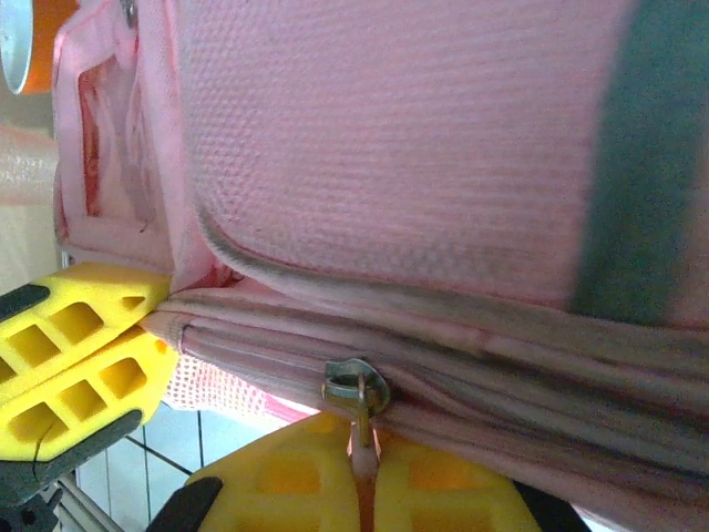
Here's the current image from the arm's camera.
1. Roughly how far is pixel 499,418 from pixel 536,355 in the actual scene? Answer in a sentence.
Going straight from pixel 499,418 to pixel 536,355 covers 0.013m.
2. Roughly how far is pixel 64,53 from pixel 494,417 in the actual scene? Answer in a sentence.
Going straight from pixel 64,53 to pixel 494,417 covers 0.242m.
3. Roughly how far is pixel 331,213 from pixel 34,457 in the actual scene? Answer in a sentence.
Going straight from pixel 331,213 to pixel 34,457 covers 0.112m.
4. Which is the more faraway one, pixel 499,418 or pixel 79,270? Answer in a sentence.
Comparing pixel 499,418 with pixel 79,270, the object at greater depth is pixel 79,270.
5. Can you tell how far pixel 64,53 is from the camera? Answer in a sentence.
The photo places pixel 64,53 at a depth of 0.204m.
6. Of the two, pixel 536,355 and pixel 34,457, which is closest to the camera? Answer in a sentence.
For pixel 536,355 versus pixel 34,457, closer to the camera is pixel 536,355.
